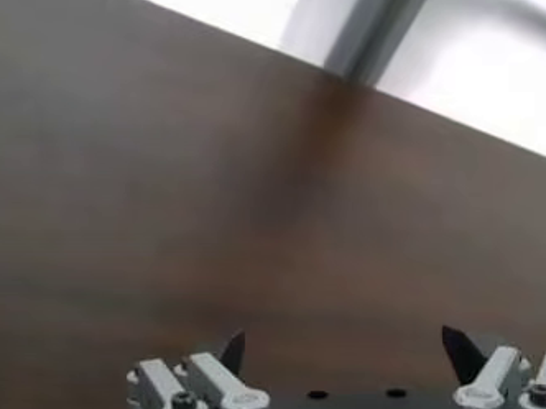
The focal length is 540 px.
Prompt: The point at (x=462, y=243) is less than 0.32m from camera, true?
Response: no

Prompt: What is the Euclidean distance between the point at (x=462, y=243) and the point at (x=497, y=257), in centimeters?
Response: About 4.1cm, straight-line.

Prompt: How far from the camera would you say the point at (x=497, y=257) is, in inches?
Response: Around 19.4in.

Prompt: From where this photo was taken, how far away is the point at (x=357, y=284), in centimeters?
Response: The point at (x=357, y=284) sits about 38.2cm away.

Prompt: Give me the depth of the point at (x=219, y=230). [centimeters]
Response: Somewhere near 36.7cm.

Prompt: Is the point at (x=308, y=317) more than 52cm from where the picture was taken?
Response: no

